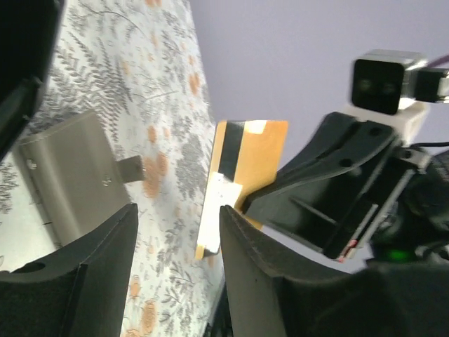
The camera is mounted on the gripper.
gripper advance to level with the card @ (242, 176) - 28 mm
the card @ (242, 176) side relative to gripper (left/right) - right
